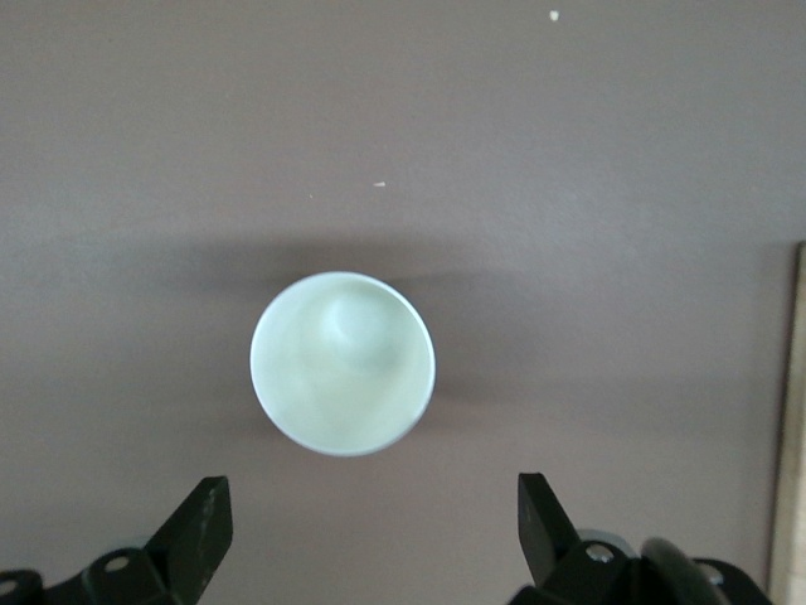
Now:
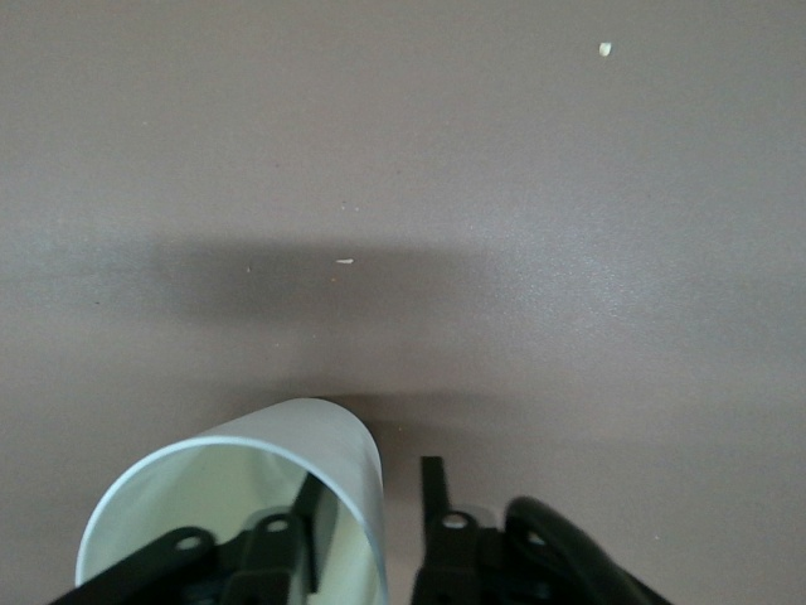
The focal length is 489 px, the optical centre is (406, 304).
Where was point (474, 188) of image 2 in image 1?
[467, 125]
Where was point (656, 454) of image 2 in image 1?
[608, 304]
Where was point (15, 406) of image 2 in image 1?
[152, 311]
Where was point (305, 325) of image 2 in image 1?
[354, 234]
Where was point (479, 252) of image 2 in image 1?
[474, 171]
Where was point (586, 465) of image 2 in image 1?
[560, 316]
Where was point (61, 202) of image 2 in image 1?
[170, 160]
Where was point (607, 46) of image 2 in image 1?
[555, 12]
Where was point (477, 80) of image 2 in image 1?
[464, 45]
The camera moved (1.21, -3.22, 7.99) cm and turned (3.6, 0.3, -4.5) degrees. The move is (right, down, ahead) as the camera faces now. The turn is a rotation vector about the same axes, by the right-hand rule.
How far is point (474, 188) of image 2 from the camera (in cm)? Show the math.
Match in image 1: (467, 125)
Lens distortion: small
Corrected for the turn = (467, 125) rotated by (-3.6, -0.3, 4.5) degrees = (476, 164)
Disparity in y = 164 - 188 = -24 px
Pixels from centre = 164 - 304 = -140 px
Depth = (focal length × move down - pixels from centre × move ahead) / disparity = (489 × (-3.22) - (-140) × 7.99) / (-24) = (-1574.58 - (-1118.6)) / (-24) = -455.98 / (-24) = 19.0 cm
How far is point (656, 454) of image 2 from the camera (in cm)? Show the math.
Match in image 1: (608, 304)
Lens distortion: small
Corrected for the turn = (608, 304) rotated by (-3.6, -0.3, 4.5) degrees = (604, 350)
Disparity in y = 350 - 454 = -104 px
Pixels from centre = 350 - 304 = 46 px
Depth = (focal length × move down - pixels from centre × move ahead) / disparity = (489 × (-3.22) - 46 × 7.99) / (-104) = (-1574.58 - 367.54) / (-104) = -1942.12 / (-104) = 18.7 cm
